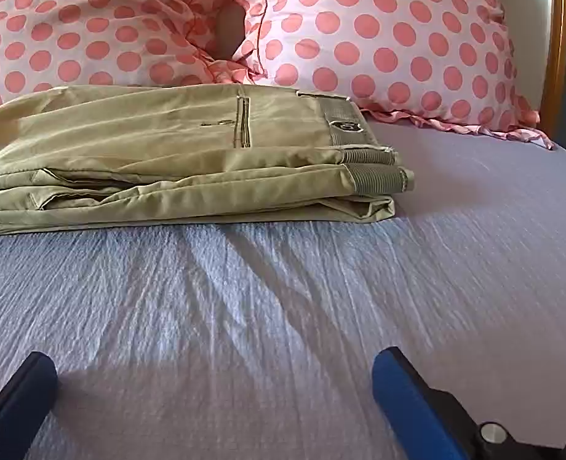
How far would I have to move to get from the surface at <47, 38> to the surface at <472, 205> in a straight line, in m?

about 0.479 m

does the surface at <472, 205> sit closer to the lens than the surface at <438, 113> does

yes

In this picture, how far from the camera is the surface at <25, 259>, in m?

about 0.151 m

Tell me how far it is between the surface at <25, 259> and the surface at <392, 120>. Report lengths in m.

about 0.389 m

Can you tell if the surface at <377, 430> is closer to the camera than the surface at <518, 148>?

yes

